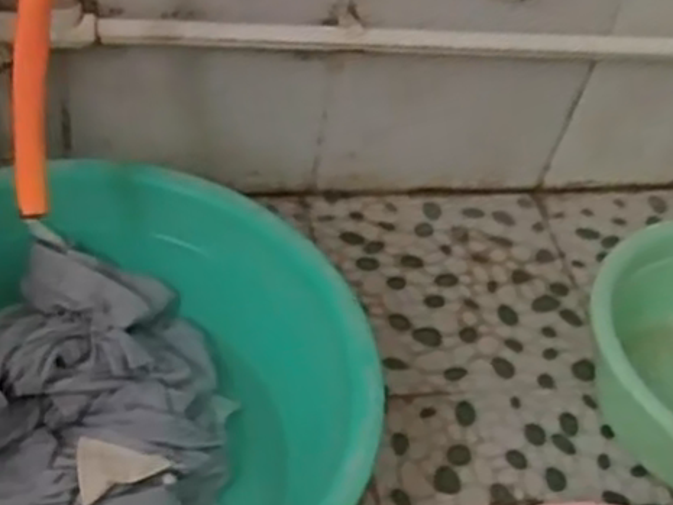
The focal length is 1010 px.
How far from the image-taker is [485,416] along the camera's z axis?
102.5cm

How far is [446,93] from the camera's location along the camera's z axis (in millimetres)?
1124

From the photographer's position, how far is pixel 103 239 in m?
0.94

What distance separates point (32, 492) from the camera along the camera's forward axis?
2.572 feet

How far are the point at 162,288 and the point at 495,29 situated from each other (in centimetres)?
41.6

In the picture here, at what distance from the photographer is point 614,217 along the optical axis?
4.071 ft

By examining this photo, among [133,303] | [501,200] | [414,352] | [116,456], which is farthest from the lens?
[501,200]

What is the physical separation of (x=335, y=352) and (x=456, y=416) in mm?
255

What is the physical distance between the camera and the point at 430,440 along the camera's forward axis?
997mm

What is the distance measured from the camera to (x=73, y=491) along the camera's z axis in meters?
0.82

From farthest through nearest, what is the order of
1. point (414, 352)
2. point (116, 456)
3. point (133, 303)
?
point (414, 352), point (133, 303), point (116, 456)

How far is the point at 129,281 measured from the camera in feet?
3.12

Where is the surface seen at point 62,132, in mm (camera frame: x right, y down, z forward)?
(-291, -129, 1051)

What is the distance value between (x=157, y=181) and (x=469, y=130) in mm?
409

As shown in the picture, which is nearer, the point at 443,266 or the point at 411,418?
the point at 411,418

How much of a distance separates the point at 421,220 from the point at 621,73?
26.1 centimetres

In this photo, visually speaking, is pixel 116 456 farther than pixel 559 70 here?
No

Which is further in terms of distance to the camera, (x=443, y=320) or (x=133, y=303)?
(x=443, y=320)

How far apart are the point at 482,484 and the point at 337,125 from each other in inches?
16.15

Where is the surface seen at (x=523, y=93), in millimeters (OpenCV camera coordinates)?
(199, -171, 1140)

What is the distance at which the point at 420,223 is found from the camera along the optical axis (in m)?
1.18

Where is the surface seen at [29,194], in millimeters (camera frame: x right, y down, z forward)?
(-239, -46, 765)

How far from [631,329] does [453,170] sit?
26.4 centimetres
